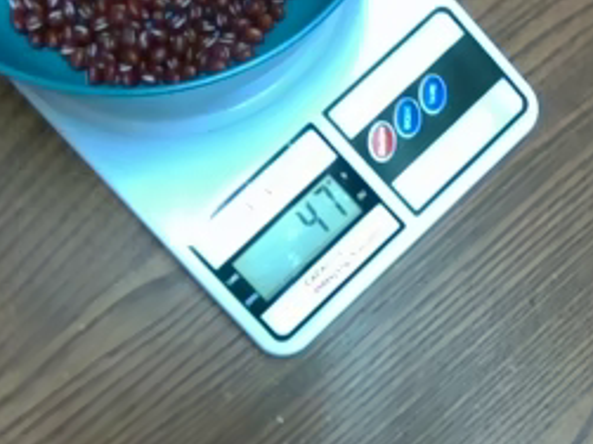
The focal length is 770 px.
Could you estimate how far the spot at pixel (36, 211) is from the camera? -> 31.6 cm.
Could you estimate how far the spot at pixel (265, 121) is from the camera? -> 30.1 cm.
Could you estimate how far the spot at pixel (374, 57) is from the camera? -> 30.8 cm.
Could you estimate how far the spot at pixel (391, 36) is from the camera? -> 30.9 cm.
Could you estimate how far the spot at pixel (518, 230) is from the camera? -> 32.1 cm.
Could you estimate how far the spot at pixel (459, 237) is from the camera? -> 32.0 cm.
